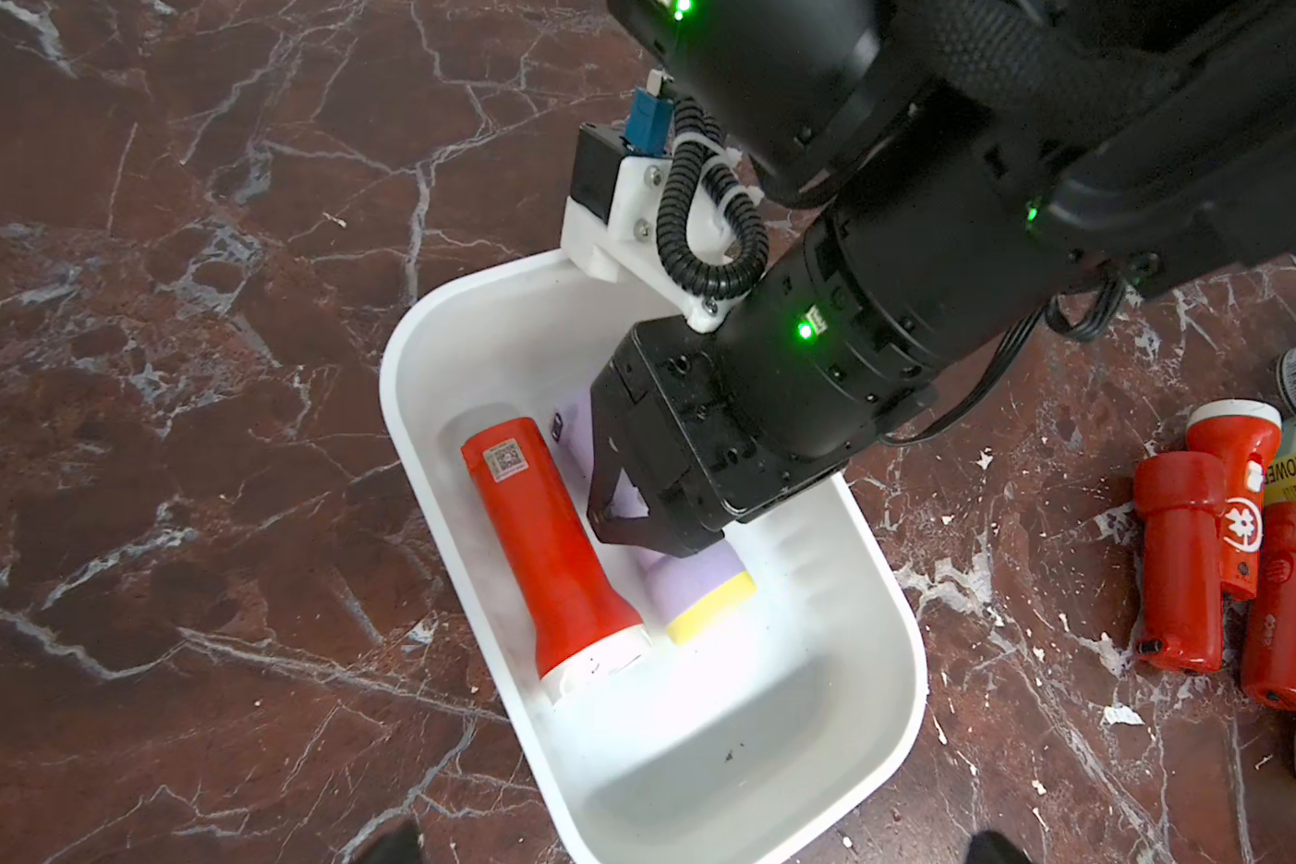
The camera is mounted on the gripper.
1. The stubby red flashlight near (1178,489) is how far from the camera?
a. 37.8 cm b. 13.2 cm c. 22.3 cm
a
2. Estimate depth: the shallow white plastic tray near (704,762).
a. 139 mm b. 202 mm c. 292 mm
c
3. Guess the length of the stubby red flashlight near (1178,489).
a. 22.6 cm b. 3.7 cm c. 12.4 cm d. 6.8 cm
c
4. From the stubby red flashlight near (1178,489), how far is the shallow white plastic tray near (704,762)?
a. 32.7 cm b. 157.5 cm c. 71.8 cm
a
